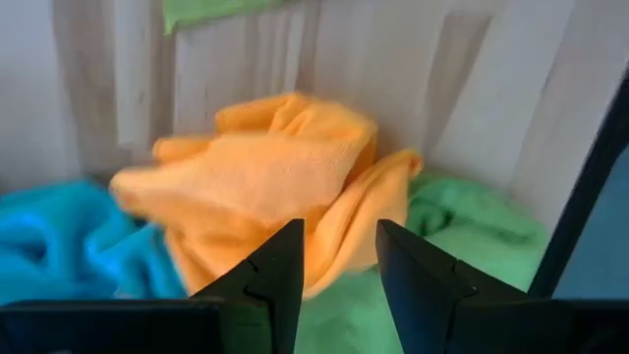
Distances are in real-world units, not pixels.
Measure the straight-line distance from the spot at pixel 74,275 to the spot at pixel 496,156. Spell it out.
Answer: Thirty-five centimetres.
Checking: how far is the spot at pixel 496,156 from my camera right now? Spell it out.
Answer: Twenty-four centimetres.
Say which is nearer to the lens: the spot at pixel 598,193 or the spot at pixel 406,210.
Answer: The spot at pixel 406,210.
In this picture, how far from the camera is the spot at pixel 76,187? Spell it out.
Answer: Twenty-four centimetres.
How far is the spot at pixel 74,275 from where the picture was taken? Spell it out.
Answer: Twenty-five centimetres.
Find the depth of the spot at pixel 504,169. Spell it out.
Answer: Twenty-four centimetres.
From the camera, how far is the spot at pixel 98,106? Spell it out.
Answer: Twenty-four centimetres.
